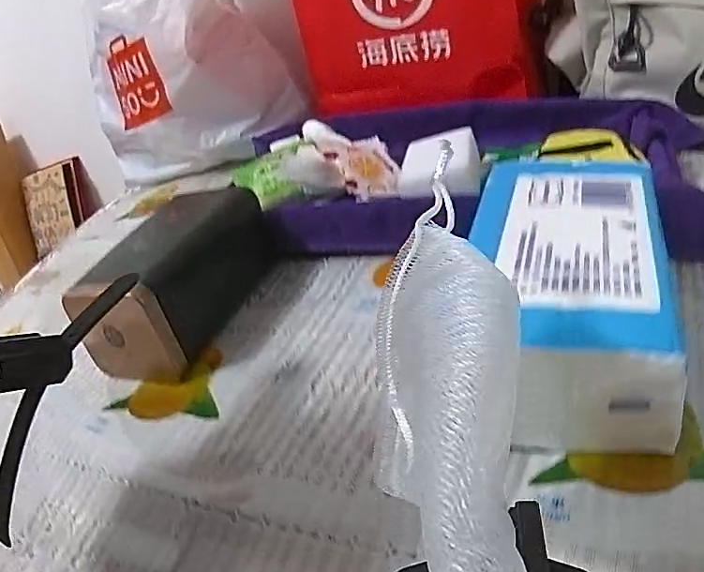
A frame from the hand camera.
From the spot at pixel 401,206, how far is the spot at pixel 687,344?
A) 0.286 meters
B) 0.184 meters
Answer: B
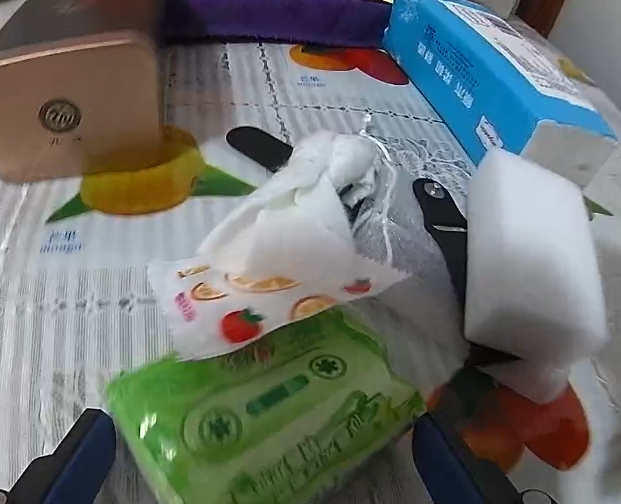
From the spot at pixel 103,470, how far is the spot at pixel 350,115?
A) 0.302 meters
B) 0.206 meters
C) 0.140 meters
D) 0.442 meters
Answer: B
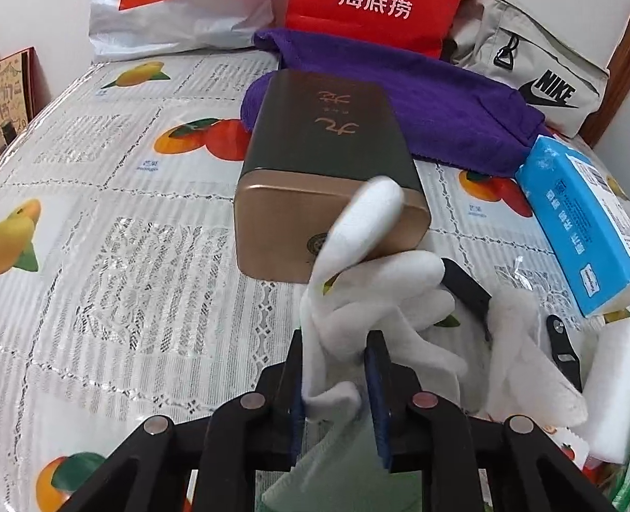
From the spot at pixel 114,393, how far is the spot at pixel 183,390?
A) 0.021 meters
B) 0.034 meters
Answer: B
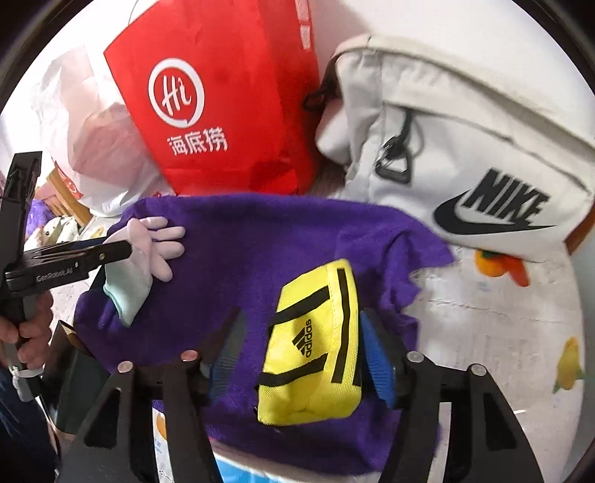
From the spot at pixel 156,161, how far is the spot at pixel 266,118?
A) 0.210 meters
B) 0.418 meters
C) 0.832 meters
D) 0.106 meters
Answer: A
